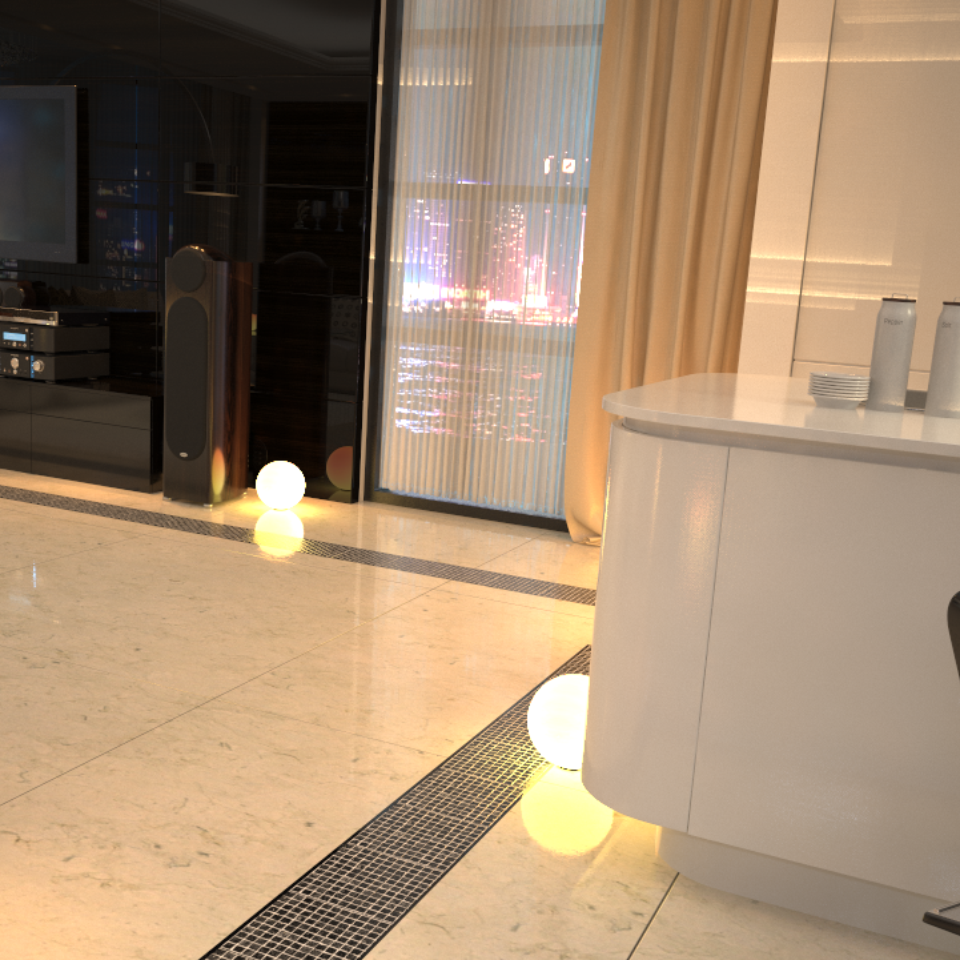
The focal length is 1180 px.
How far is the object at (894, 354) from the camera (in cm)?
223.2
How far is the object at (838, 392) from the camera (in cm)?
225.5
